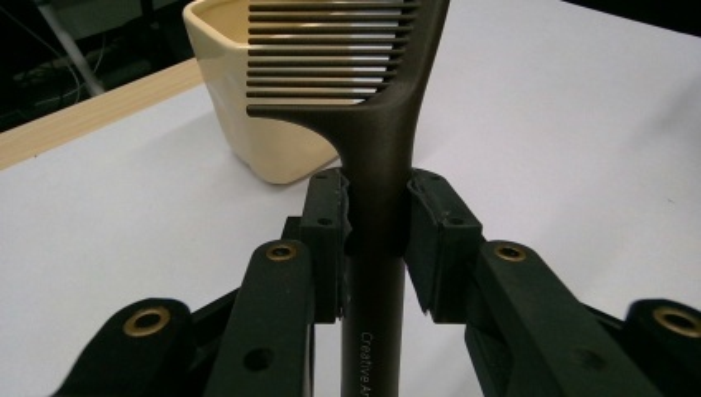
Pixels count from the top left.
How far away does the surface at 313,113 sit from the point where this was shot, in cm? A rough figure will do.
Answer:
9
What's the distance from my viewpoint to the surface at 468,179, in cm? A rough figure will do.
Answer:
27
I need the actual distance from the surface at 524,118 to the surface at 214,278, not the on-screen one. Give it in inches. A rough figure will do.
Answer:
11
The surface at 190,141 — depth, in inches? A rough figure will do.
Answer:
12
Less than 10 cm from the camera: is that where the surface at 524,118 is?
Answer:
No.
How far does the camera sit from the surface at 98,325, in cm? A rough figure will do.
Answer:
20
